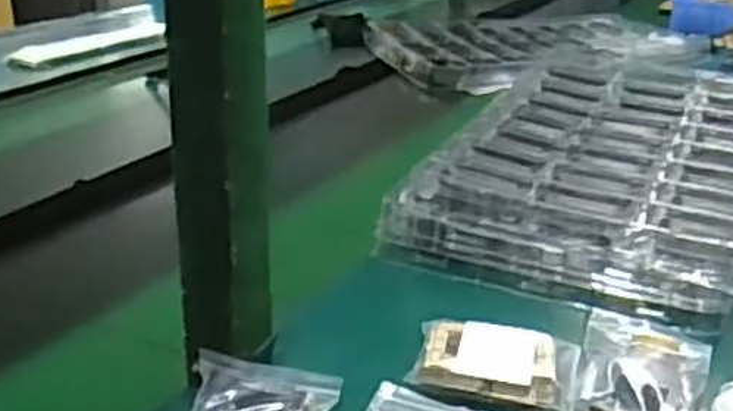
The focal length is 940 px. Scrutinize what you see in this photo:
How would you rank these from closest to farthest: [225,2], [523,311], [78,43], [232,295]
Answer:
[225,2]
[232,295]
[523,311]
[78,43]

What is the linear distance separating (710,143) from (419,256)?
377 mm

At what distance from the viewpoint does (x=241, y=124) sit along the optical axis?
545 millimetres

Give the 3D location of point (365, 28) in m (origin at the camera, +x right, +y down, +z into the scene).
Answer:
(-0.002, -0.313, 1.665)

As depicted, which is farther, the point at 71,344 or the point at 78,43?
the point at 78,43

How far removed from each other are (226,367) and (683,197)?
461 millimetres

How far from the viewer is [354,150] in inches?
44.77

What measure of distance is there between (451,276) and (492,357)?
18.3 cm

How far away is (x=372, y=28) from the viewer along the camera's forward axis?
5.460 feet

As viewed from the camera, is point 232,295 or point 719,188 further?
point 719,188

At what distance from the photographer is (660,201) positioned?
830 mm

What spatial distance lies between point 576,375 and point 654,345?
71 mm

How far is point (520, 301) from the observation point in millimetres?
798

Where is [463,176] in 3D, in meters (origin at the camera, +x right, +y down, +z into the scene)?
(0.086, -0.026, 0.836)

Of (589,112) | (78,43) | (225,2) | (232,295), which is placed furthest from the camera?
(78,43)

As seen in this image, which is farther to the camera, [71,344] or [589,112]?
[589,112]

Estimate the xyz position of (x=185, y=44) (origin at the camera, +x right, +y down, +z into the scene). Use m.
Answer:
(-0.100, -0.089, 0.530)

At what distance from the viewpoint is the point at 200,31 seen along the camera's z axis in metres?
0.520

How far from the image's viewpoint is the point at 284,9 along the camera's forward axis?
6.614ft

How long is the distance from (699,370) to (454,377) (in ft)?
0.600

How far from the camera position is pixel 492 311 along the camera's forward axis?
805 millimetres

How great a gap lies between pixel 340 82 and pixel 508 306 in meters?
0.579

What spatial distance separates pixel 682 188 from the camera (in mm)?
858
